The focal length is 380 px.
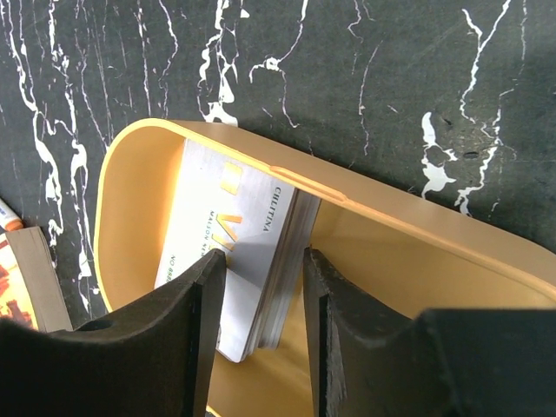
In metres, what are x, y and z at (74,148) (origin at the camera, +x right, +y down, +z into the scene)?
(-0.134, -0.039, 0.248)

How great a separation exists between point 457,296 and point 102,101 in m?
0.212

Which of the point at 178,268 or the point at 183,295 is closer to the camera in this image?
the point at 183,295

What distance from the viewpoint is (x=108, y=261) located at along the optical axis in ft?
0.563

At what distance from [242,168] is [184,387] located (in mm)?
78

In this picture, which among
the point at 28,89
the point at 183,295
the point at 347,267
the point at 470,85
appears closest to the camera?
the point at 183,295

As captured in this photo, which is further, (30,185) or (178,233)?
(30,185)

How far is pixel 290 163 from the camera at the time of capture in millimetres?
119

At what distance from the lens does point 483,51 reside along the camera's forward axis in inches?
4.48

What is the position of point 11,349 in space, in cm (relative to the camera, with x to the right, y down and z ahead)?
(-2.5, 1.3, 3.5)

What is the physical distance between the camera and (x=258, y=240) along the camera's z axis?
14.2cm

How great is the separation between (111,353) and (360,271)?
11.0 cm

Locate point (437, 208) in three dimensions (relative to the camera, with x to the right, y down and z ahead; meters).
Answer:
(0.048, 0.000, 0.113)

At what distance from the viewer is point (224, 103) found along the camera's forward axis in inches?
6.78

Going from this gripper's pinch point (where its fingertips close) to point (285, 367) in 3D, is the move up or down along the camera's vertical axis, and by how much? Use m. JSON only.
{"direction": "down", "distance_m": 0.052}

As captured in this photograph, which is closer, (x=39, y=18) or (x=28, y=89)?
(x=39, y=18)

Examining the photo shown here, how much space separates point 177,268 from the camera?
168 mm

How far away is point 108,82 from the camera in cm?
21.6

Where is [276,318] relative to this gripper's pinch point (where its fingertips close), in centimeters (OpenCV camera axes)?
(0.6, 2.8, 1.3)

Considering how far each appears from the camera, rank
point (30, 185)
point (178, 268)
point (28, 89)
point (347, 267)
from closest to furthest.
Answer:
point (347, 267)
point (178, 268)
point (28, 89)
point (30, 185)

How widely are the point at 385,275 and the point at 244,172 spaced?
0.212ft

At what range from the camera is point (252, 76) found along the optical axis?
0.530 ft

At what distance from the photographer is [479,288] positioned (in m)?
0.122

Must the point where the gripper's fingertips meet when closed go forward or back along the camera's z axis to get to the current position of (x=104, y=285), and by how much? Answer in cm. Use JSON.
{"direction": "forward", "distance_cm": 2.1}

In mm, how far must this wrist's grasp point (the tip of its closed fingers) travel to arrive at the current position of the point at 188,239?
34

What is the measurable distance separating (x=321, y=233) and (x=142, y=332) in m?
0.095

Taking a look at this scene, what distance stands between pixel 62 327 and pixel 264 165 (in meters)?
0.257
